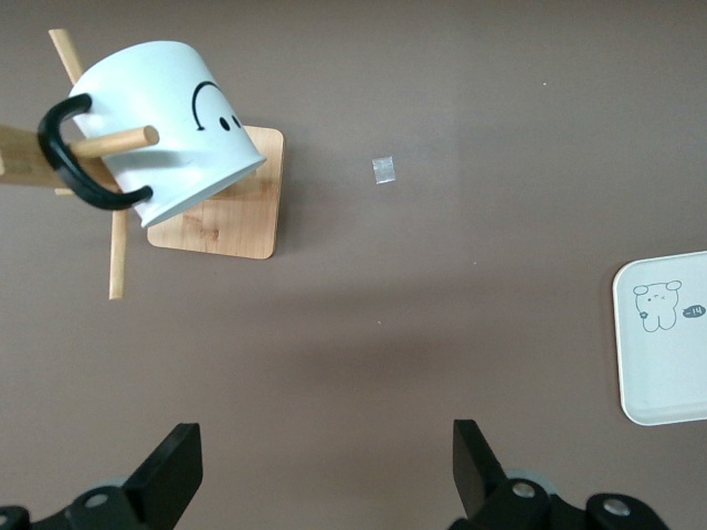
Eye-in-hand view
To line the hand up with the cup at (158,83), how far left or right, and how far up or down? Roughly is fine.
left by 100 mm, up by 159 mm

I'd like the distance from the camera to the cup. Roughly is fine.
237 mm

